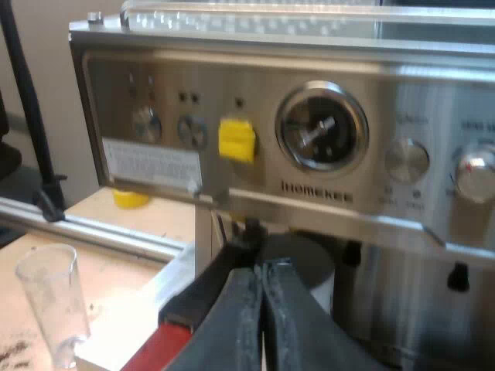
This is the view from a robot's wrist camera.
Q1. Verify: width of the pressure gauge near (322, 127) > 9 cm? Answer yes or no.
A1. No.

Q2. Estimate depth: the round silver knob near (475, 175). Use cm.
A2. 20.7 cm.

